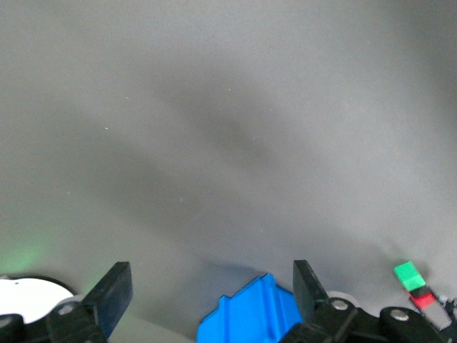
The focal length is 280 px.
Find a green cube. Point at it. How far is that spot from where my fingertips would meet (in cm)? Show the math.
Where the fingertips would meet: pixel (213, 279), depth ~ 16.4 cm
Green cube: pixel (407, 273), depth ~ 54.3 cm
Forward = object depth - fingertip depth = 54.3 - 16.4 = 37.9 cm
Right of the fingertips ~ 36.0 cm
Down from the fingertips ~ 13.3 cm
Distance = sqrt(forward**2 + right**2 + down**2) = sqrt(37.9**2 + 36.0**2 + 13.3**2) = 53.9 cm
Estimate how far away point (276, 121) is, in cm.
39.0
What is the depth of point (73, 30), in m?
0.33
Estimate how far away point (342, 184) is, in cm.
45.0
